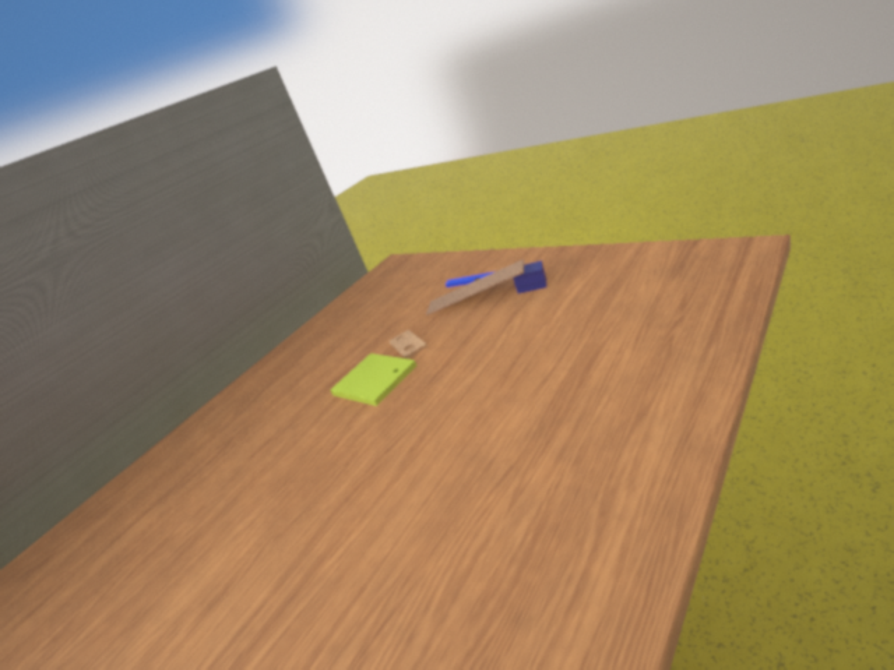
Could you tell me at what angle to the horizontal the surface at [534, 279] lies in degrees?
89
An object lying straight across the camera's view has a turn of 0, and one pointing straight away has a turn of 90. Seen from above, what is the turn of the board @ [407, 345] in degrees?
62
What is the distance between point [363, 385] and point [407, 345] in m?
0.13
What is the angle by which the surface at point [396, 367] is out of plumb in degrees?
88
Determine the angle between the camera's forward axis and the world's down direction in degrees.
61
